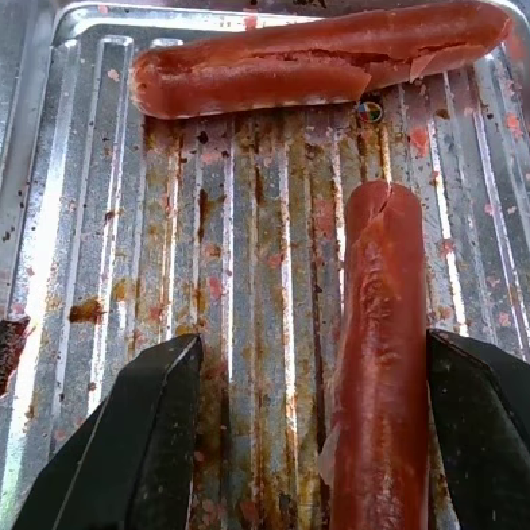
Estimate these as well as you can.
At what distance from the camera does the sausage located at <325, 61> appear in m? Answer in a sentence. From the lens, the sausage located at <325, 61> is about 0.12 m away.
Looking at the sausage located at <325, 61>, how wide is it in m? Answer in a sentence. The breadth of the sausage located at <325, 61> is about 0.02 m.
